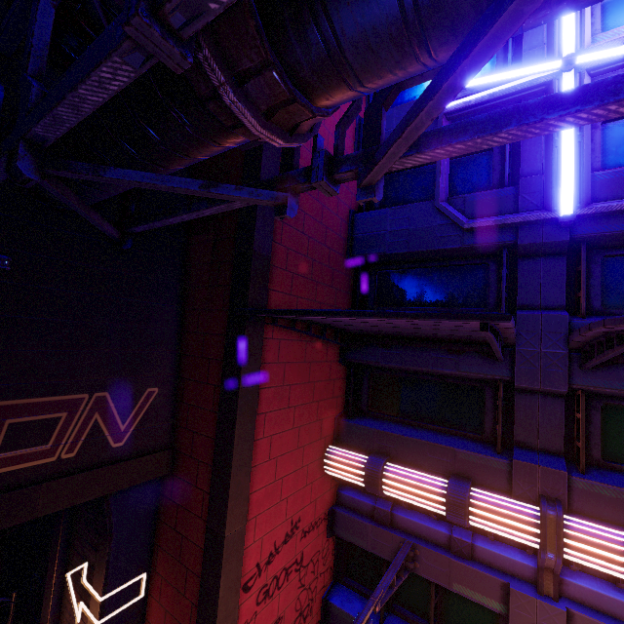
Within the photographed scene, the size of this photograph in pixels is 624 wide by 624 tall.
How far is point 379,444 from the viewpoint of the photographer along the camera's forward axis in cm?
806

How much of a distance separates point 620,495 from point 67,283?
408 inches

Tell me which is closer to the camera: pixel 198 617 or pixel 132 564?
pixel 198 617

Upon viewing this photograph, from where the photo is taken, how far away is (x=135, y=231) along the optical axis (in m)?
5.84

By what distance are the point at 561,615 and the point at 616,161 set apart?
9.06m

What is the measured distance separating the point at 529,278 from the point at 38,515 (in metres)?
10.1

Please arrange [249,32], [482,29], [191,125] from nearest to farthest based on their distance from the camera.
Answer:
1. [482,29]
2. [249,32]
3. [191,125]

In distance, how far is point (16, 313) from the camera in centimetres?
471

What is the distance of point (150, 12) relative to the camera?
1.74m

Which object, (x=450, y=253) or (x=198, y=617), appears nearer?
(x=198, y=617)

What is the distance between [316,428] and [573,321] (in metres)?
6.06

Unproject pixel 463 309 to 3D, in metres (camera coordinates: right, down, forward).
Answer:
(3.80, -0.06, 7.83)

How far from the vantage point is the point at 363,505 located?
27.6 feet

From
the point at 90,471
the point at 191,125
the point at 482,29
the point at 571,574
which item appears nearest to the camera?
the point at 482,29

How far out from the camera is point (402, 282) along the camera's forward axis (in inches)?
353

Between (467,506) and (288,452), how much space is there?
12.5ft

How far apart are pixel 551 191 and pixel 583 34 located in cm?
322

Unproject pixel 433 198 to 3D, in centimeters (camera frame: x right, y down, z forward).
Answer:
(340, -319, 875)

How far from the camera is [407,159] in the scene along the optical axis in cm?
291

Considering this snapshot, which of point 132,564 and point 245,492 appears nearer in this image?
point 245,492

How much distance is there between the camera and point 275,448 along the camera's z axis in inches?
260

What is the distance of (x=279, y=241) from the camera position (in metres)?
6.60

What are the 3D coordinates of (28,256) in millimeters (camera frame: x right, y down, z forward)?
(-4422, -860, 4871)
